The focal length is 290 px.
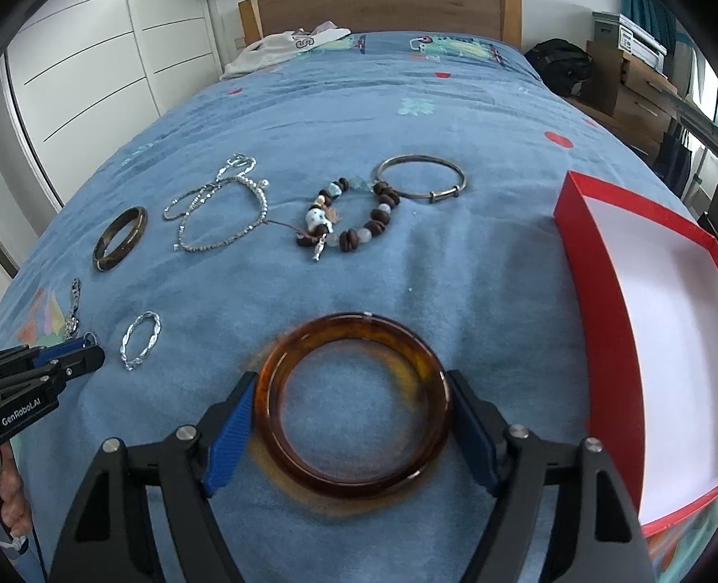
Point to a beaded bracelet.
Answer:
(351, 239)

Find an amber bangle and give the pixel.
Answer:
(356, 329)

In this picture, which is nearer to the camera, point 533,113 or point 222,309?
point 222,309

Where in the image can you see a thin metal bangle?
[421,158]

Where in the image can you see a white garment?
(286, 46)

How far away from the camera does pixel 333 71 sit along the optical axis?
576 millimetres

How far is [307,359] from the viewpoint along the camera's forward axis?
11.8 cm

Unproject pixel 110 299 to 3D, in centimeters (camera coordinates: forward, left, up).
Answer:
(16.0, 19.3, -0.4)

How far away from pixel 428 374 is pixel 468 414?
0.03m

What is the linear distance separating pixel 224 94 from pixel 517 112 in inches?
28.45

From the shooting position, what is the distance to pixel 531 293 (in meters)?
0.13

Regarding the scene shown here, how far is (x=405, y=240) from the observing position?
6.06 inches

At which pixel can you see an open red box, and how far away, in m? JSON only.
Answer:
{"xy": [593, 283], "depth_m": 0.108}

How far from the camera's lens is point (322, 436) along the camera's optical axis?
9.8 centimetres

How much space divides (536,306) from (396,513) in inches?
4.46

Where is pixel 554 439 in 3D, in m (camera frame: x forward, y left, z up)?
(0.084, -0.081, -0.060)

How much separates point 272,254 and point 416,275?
8.1 cm

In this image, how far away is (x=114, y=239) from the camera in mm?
205

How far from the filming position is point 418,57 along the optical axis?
732 millimetres

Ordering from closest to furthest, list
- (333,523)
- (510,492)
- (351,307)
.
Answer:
(510,492), (333,523), (351,307)

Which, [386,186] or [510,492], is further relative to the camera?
[386,186]

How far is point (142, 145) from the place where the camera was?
1.455 ft
